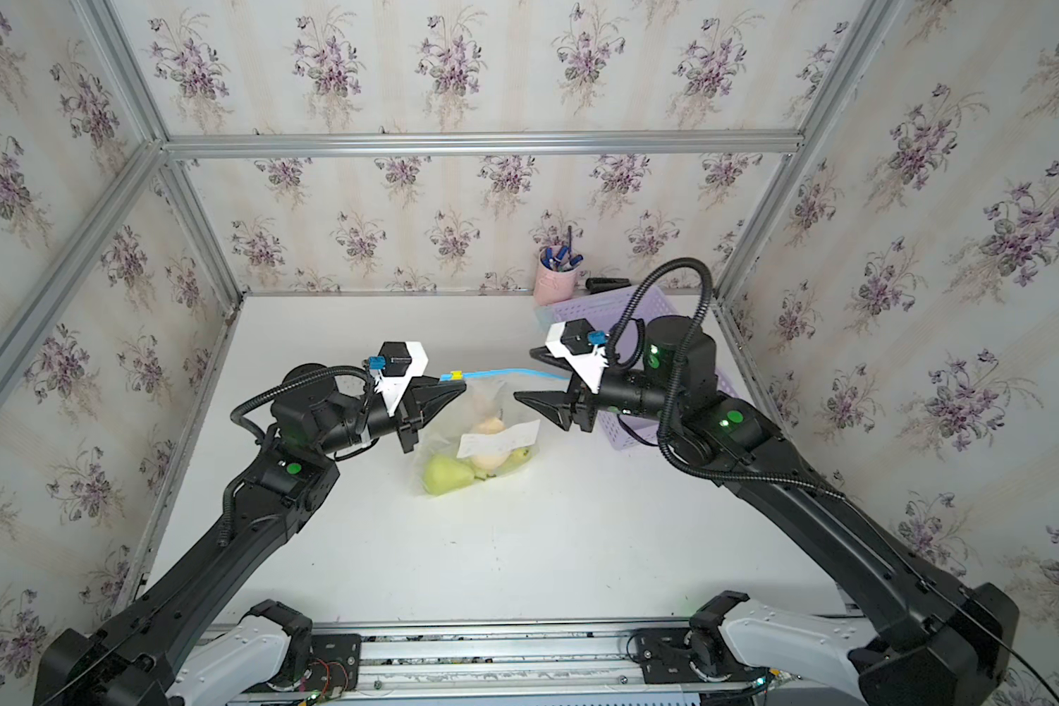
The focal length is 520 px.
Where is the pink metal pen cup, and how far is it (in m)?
(550, 285), 1.150 m
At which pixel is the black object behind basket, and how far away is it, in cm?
(594, 285), 124.9 cm
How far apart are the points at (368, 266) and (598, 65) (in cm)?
63.6
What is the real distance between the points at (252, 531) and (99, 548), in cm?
51.5
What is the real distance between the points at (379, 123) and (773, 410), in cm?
98.9
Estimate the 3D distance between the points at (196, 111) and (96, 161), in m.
0.197
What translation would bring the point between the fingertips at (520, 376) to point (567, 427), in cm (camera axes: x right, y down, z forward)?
5.1, 5.8, -5.3
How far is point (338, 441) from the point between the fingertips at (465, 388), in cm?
16.9
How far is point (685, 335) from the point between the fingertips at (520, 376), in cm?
21.6
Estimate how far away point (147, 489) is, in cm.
94.4
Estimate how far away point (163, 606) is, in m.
0.431
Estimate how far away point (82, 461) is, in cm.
78.6
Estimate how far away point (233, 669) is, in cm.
53.8
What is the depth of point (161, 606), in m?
0.430
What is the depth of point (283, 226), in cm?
112.4
